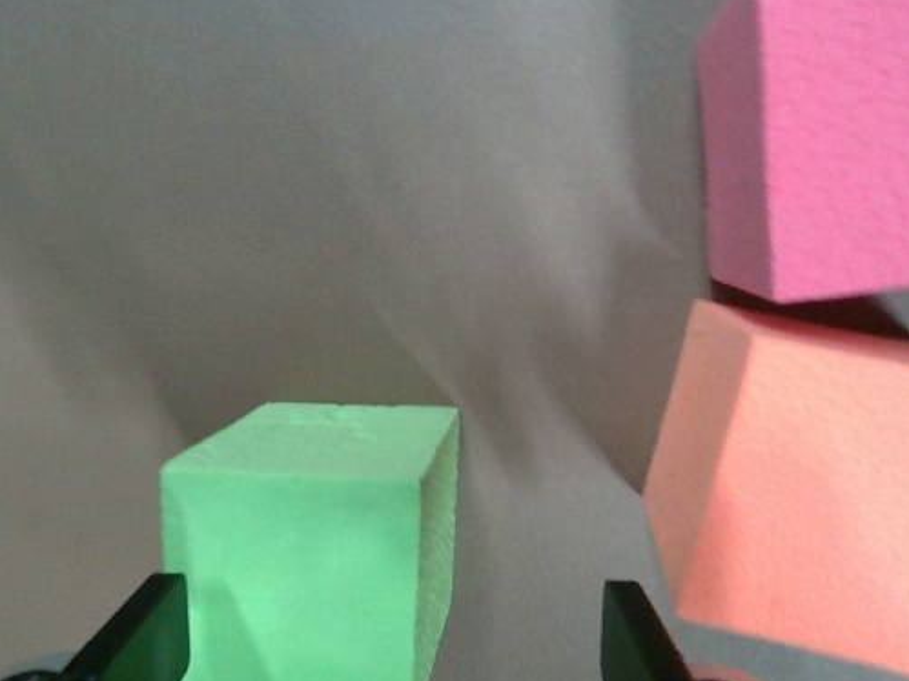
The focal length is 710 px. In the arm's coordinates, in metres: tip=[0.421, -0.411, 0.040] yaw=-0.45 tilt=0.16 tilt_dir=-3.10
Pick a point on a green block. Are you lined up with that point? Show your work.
Green block: pixel (317, 563)
Going straight down, the gripper lands at: (396, 617)
Gap right in the image ≈ -0.014 m
Gap up in the image ≈ 0.019 m
Image right, in the arm's axes = (cos(yaw), sin(yaw)) = (cos(-0.45), sin(-0.45)) = (0.900, -0.435)
Image up, in the arm's axes = (-sin(yaw), cos(yaw)) = (0.435, 0.900)
Move = gap right * image right + gap up * image up = -0.014 * (0.900, -0.435) + 0.019 * (0.435, 0.900) = (-0.004, 0.023) m
Goal = tip + move = (0.421, -0.411) + (-0.004, 0.023) = (0.417, -0.388) m
Distance to move = sqrt((-0.004)^2 + 0.023^2) = 0.023 m
Lined up (within 0.02 m)? 0.023 >= 0.02, so no
